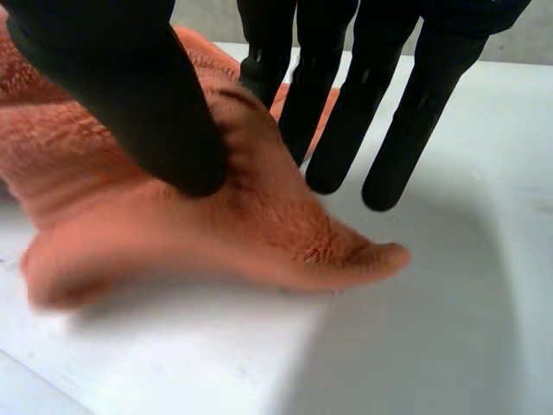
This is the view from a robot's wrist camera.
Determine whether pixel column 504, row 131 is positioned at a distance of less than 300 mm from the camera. Yes.
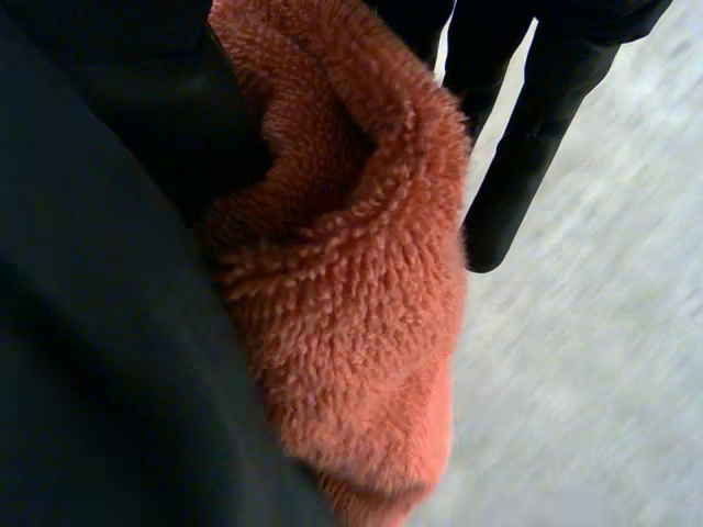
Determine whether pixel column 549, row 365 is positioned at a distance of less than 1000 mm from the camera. Yes.
